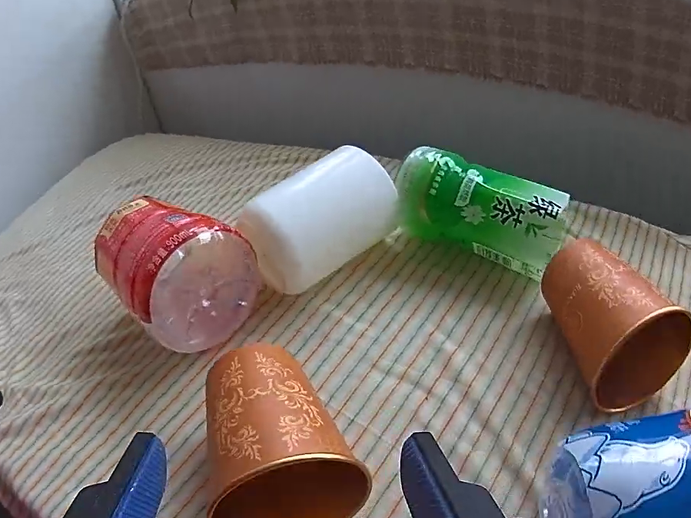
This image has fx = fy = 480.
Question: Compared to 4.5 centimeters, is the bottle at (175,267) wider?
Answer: Yes.

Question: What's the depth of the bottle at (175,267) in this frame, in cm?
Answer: 25.8

